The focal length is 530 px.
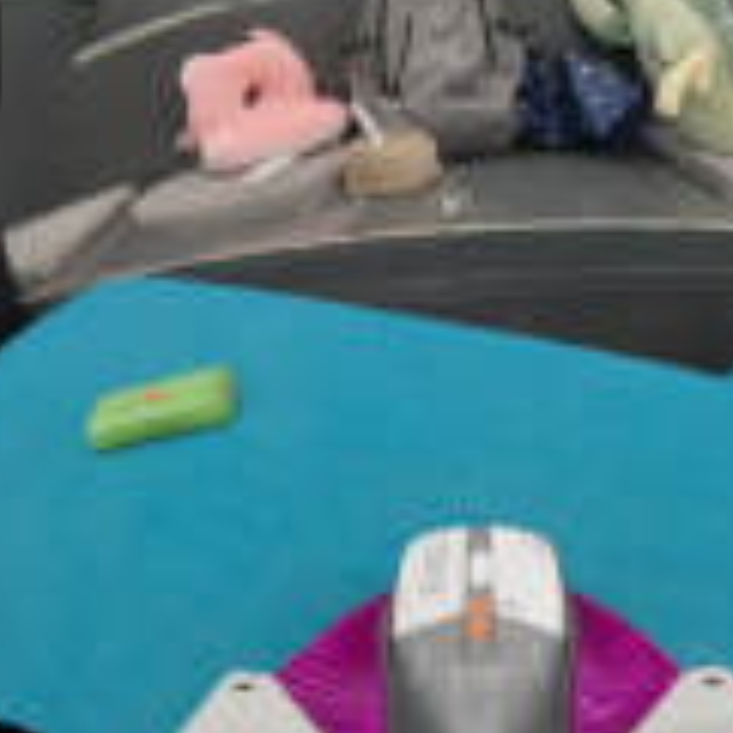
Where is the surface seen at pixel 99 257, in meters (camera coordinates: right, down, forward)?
(-0.450, -0.180, 0.782)

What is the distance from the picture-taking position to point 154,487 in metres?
0.299

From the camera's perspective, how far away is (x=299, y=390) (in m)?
0.362

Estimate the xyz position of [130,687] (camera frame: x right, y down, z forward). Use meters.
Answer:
(-0.117, 0.138, 0.187)

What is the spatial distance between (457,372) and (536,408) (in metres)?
0.065

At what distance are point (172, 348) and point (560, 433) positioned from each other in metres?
0.333

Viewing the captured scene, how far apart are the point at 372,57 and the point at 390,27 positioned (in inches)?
2.66

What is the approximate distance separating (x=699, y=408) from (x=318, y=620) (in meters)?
0.251

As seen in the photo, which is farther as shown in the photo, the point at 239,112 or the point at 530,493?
the point at 239,112

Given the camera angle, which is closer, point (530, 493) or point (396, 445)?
point (530, 493)

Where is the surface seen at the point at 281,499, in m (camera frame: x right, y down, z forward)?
(-0.047, 0.069, 0.275)

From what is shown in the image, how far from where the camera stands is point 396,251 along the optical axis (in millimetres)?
620

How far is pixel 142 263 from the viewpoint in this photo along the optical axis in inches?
27.28

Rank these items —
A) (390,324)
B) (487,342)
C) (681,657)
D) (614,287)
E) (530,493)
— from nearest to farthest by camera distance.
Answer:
(681,657), (530,493), (487,342), (390,324), (614,287)

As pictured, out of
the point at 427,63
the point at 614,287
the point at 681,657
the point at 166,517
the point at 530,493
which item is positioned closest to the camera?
the point at 681,657

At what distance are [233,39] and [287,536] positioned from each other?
3.679ft

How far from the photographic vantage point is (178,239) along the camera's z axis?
75.1 cm

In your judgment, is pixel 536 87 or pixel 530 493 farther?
pixel 536 87

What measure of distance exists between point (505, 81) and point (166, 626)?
0.972 metres

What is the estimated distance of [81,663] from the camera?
0.652 ft

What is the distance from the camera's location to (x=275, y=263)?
2.098ft

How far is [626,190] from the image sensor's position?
68.9cm

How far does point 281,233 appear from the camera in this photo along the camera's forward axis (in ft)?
2.219
